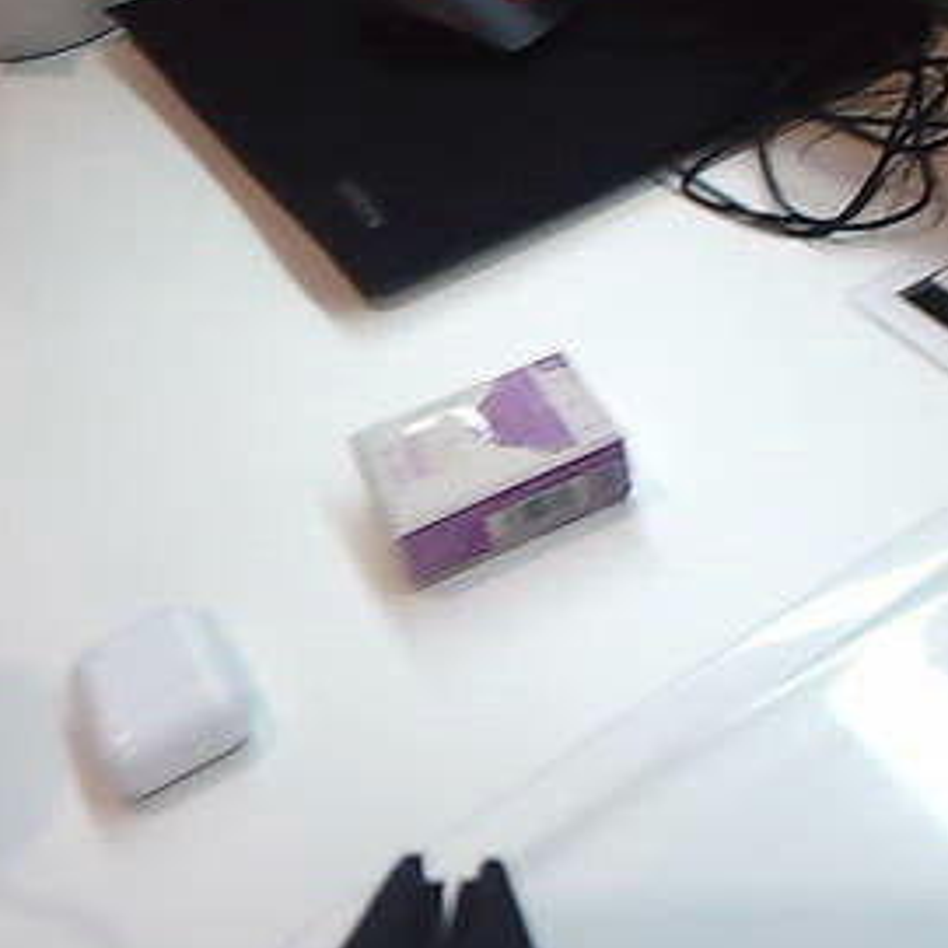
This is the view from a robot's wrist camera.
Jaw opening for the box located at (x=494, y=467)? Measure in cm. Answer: The true width of the box located at (x=494, y=467) is 7.5 cm.
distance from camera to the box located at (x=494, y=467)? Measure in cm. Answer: Along the camera's viewing axis, the box located at (x=494, y=467) is 47.3 cm out.
